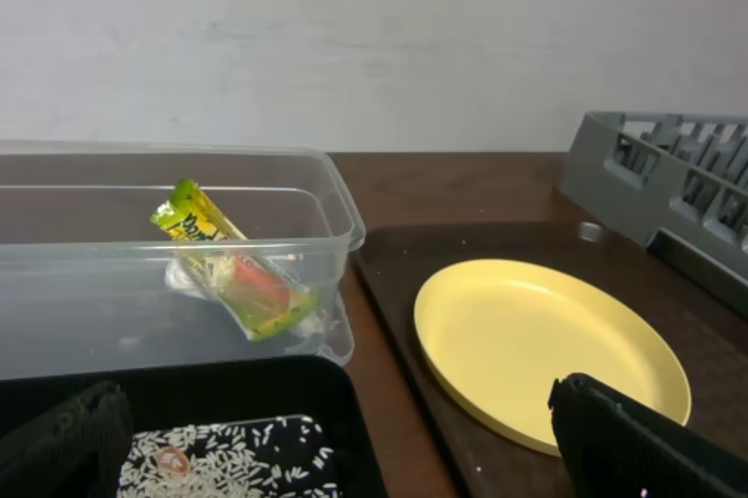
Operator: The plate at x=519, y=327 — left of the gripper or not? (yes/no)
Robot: no
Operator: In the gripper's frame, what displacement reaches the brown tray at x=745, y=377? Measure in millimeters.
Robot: right: 302 millimeters, down: 179 millimeters and forward: 199 millimeters
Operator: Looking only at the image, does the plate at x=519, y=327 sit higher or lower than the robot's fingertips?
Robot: higher
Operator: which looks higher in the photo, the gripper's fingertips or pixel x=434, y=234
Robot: pixel x=434, y=234
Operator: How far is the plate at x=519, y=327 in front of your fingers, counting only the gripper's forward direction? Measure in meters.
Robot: 0.229 meters
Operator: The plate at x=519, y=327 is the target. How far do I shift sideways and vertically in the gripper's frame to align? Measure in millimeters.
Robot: right: 140 millimeters and down: 155 millimeters
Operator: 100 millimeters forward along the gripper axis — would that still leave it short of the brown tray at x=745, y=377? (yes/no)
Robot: yes
